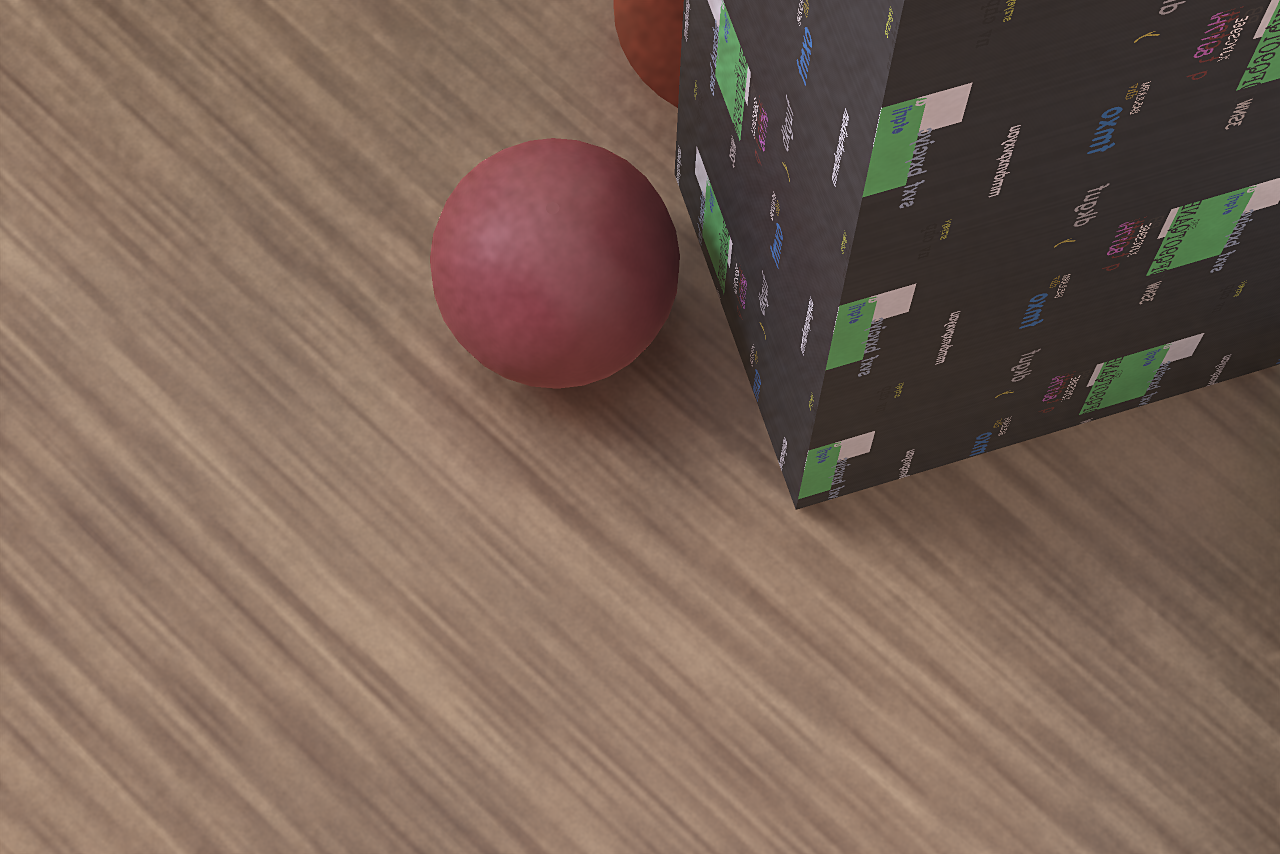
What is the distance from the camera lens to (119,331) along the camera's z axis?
0.413 metres

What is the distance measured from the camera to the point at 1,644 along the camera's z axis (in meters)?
0.393

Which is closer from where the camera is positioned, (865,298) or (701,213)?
(865,298)

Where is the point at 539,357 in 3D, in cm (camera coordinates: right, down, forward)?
(-1.6, -1.1, 38.4)

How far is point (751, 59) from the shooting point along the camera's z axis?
335mm

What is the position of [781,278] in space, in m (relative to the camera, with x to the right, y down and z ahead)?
(0.020, -0.021, 0.359)

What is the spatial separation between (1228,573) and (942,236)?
0.112 meters

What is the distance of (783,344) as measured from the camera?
0.372 metres

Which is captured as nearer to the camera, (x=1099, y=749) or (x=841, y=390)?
(x=841, y=390)

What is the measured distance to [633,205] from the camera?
0.383 meters

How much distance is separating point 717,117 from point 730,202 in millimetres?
15

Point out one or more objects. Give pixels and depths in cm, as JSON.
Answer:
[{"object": "ball", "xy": [555, 263], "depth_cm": 37.6}]

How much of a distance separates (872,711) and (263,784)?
0.315 ft

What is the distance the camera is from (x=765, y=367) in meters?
0.392

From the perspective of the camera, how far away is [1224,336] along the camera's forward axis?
389 mm

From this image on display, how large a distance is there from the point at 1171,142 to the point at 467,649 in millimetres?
144

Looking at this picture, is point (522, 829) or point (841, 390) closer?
point (841, 390)

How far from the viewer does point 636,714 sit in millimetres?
390
